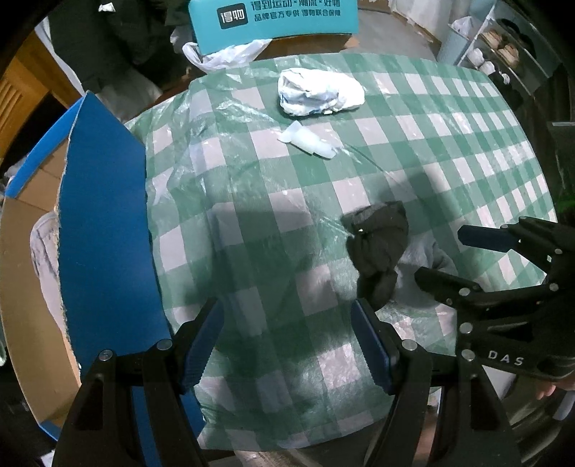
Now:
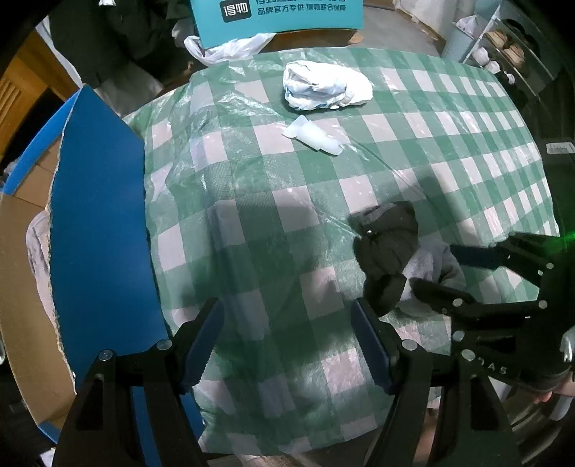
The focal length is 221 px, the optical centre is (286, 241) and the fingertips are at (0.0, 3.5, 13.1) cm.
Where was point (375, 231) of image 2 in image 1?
[366, 229]
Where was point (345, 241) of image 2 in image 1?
[339, 240]
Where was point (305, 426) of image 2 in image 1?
[302, 421]
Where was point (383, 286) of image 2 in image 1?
[375, 283]
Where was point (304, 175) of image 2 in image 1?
[299, 179]
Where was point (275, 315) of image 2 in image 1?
[272, 314]
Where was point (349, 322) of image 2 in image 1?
[347, 320]
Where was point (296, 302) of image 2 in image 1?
[292, 300]
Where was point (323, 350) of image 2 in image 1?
[319, 346]
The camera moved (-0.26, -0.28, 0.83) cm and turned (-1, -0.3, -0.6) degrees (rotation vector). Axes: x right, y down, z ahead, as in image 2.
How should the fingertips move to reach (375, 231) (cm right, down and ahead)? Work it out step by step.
Match in image 1: (366, 229)
Lens distortion: small
Without the rotation = (366, 229) rotated by (1, 0.3, 0.6) degrees = (368, 226)
Disparity in x = 368 - 375 = -7 px, too small to triangulate
Estimated depth ≈ 14.5 cm
Right of the camera ≈ 6.2 cm
Down from the camera ≈ -0.8 cm
Offset = (right, down, depth) - fingertips = (6.2, -0.8, 14.5) - (0.0, 3.5, 13.1) = (6.2, -4.3, 1.4) cm
Between the fingers? no
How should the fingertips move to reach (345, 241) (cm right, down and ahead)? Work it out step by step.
Match in image 1: (339, 240)
Lens distortion: small
Without the rotation = (339, 240) rotated by (1, 0.3, 0.6) degrees = (340, 237)
Disparity in x = 340 - 345 = -5 px, too small to triangulate
Estimated depth ≈ 17.0 cm
Right of the camera ≈ 4.7 cm
Down from the camera ≈ -0.1 cm
Offset = (right, down, depth) - fingertips = (4.7, -0.1, 17.0) - (0.0, 3.5, 13.1) = (4.7, -3.6, 3.9) cm
Between the fingers? no
